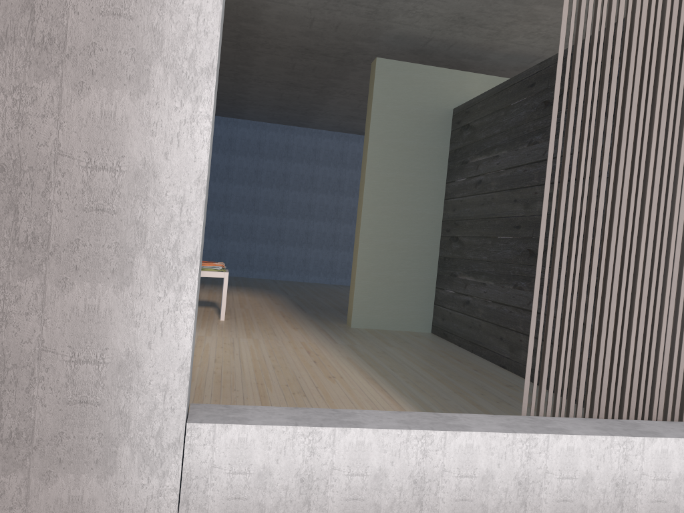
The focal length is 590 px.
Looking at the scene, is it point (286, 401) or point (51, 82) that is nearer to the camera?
point (51, 82)

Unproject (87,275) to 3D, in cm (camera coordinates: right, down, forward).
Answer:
(-66, 5, 152)

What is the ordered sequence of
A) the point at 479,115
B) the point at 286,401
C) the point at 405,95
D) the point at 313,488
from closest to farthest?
the point at 313,488, the point at 286,401, the point at 479,115, the point at 405,95

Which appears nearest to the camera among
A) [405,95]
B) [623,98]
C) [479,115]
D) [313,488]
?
[313,488]

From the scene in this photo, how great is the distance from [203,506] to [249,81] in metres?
6.86

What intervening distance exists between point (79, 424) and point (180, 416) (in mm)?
253

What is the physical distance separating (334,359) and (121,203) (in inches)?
104

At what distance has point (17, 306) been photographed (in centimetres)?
149

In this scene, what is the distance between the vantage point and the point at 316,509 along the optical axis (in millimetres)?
1675

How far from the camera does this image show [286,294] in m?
8.16

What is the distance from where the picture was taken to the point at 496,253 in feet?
14.7

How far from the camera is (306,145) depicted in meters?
10.6

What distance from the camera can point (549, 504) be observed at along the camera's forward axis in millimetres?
1817

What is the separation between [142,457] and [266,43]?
535cm

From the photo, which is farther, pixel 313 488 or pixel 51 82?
pixel 313 488

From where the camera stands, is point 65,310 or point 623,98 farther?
point 623,98

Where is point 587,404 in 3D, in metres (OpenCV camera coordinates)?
(0.86, 0.52, 2.06)

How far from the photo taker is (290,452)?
1653mm

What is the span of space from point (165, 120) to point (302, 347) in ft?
9.59

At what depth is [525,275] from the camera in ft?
13.2

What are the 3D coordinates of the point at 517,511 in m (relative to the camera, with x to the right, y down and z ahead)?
(0.53, 0.77, 1.80)

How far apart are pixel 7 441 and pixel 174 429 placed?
409mm

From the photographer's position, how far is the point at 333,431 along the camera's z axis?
1675 millimetres
